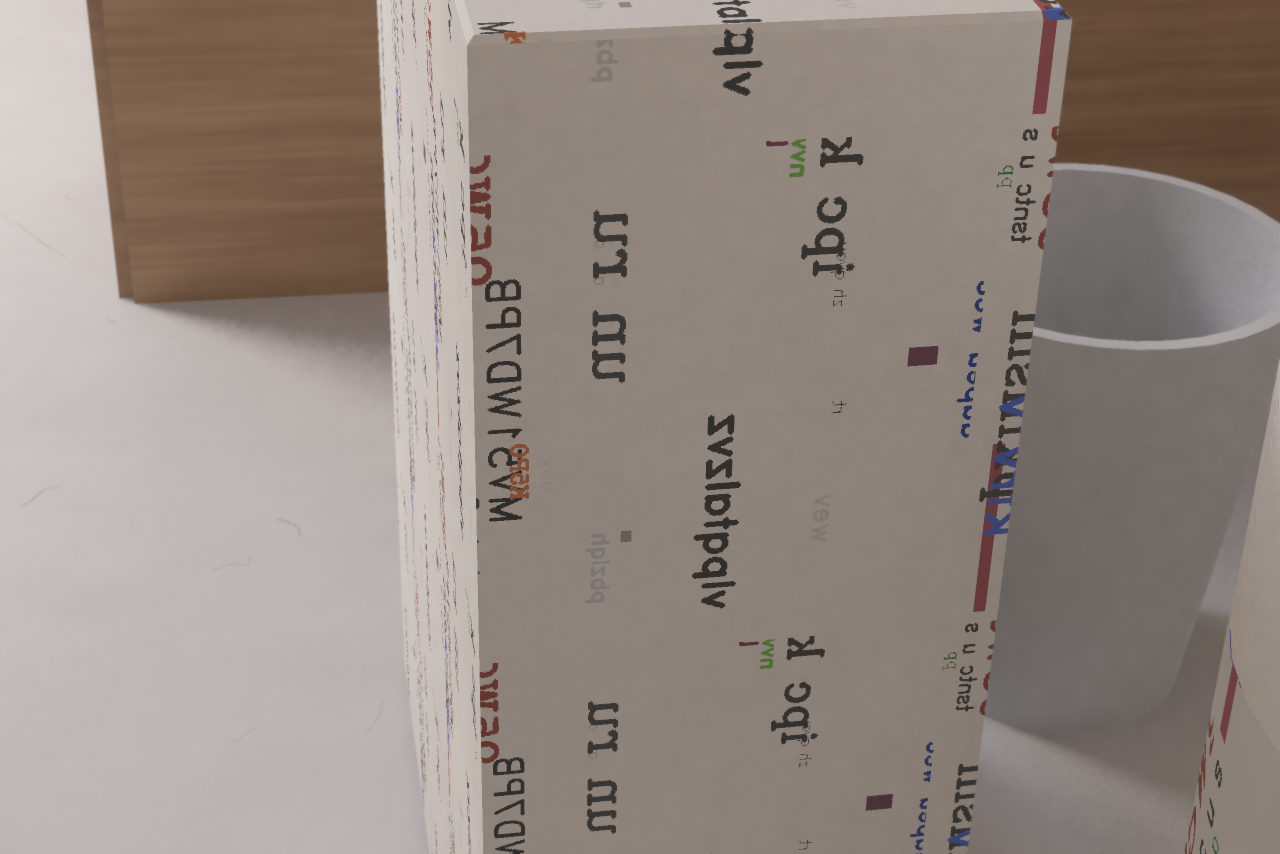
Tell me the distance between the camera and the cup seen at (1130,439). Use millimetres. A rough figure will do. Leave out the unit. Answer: 400
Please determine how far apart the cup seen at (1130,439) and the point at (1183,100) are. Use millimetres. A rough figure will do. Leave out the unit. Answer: 227
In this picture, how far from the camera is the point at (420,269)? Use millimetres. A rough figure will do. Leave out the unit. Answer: 320
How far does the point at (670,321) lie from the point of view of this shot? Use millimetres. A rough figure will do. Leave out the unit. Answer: 244
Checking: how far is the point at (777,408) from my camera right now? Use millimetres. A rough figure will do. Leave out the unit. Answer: 252
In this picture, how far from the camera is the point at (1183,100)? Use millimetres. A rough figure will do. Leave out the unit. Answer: 602
